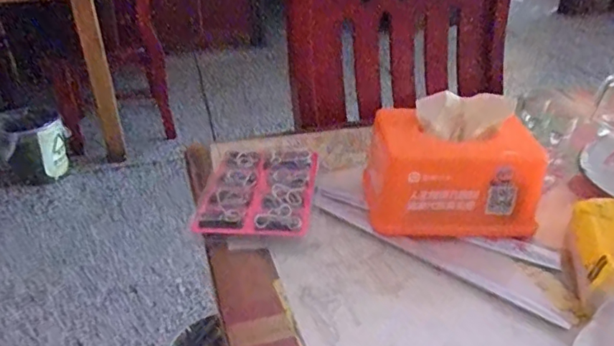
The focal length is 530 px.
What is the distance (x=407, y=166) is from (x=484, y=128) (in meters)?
0.095

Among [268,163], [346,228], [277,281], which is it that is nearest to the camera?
[277,281]

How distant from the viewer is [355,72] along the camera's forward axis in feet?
2.611

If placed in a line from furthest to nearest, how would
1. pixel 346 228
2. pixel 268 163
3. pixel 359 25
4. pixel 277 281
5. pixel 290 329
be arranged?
pixel 359 25
pixel 268 163
pixel 346 228
pixel 277 281
pixel 290 329

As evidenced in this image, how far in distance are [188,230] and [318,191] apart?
14.1 centimetres

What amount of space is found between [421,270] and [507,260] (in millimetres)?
82

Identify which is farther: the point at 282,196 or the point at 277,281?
the point at 282,196

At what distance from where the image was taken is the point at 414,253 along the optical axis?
0.502 meters

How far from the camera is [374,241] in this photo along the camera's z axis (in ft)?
1.691

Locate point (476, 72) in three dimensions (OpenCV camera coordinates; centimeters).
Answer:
(27.0, -15.9, 84.5)

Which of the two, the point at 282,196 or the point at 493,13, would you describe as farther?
the point at 493,13

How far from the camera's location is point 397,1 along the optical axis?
2.533ft

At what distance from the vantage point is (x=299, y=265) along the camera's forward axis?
487mm

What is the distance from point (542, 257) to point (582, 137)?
0.225 meters

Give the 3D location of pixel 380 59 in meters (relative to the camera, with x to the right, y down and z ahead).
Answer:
(0.111, -0.171, 0.801)

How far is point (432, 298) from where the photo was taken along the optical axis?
1.487 ft

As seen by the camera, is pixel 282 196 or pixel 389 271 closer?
pixel 389 271

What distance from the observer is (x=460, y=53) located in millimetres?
830

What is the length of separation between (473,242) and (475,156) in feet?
0.275

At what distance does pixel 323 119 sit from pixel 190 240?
0.362 meters

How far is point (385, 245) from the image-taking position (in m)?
0.512

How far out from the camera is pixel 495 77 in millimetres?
854

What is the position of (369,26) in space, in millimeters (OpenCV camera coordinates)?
(92, -213, 778)
